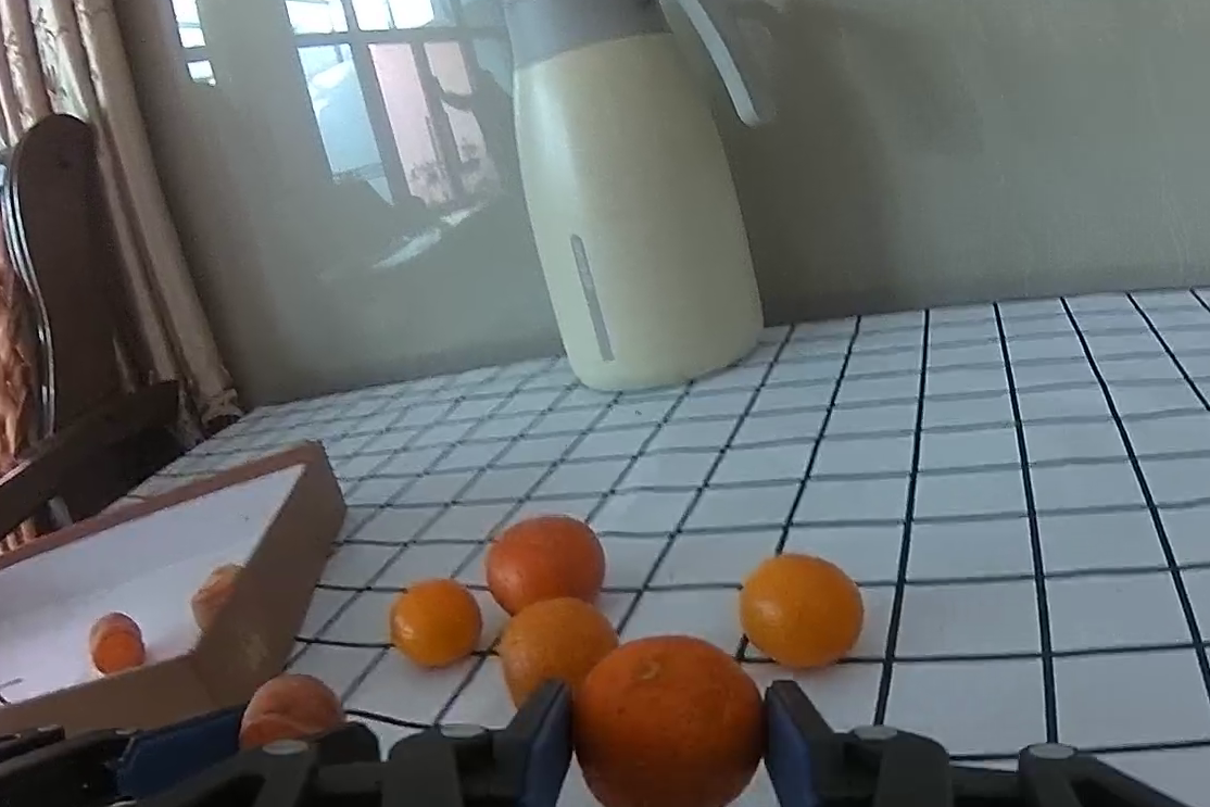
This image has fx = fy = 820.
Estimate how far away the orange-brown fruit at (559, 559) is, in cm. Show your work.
Actual size ≈ 4.1 cm
Edges: (486, 571), (603, 553)
Size in the image = √((603 − 486)² + (571 − 553)²) = 118 px
Depth = focal length × actual size ÷ size in the image = 820 × 4.1 ÷ 118 = 28.5 cm
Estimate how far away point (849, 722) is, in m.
0.210
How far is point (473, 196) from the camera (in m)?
0.617
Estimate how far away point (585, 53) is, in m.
0.412
